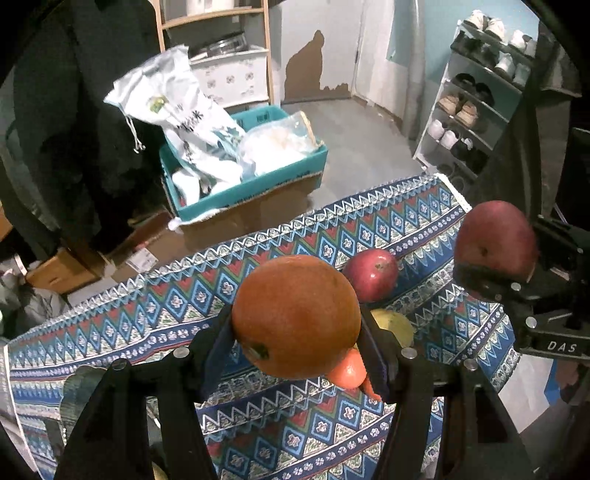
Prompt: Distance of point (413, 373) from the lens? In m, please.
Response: Roughly 0.061 m from the viewpoint.

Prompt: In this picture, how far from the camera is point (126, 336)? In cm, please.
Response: Its depth is about 23.4 cm.

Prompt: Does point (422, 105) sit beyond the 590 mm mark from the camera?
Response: Yep.

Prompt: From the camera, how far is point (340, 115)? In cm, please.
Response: About 130.8 cm from the camera.

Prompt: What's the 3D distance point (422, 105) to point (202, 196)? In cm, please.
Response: Somewhere around 134.6 cm.

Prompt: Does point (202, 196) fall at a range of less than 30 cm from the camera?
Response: Nope.

